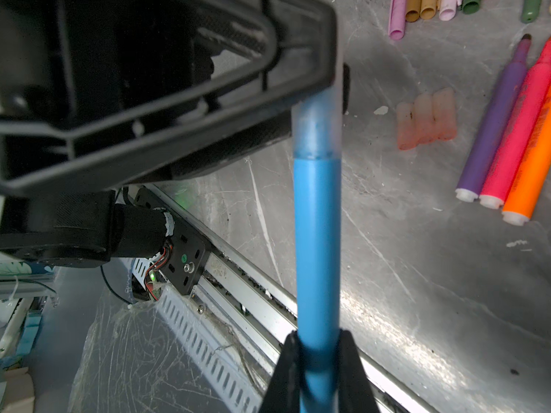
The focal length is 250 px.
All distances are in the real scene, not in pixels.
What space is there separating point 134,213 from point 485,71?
400mm

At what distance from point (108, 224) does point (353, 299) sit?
0.278 meters

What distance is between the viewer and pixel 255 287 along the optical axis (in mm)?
283

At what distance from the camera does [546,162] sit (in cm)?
13.4

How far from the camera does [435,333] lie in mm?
167

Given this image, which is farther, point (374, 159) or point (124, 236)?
point (124, 236)

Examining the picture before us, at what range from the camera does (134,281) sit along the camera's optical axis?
41.5cm

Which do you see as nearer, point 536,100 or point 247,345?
point 536,100

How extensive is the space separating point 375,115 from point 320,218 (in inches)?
7.66

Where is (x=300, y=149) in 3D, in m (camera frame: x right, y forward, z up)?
(0.008, 0.070, 0.015)

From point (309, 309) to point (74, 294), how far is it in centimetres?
60.3

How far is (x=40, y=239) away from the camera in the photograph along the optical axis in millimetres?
259

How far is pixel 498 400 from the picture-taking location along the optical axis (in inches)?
5.50

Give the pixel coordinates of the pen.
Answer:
(317, 239)

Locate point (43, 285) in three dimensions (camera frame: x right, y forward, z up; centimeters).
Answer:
(-46.6, 59.6, -15.2)

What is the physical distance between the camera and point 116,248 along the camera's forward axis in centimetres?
32.7

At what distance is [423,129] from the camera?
18.4 cm

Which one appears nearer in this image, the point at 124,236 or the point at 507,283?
the point at 507,283
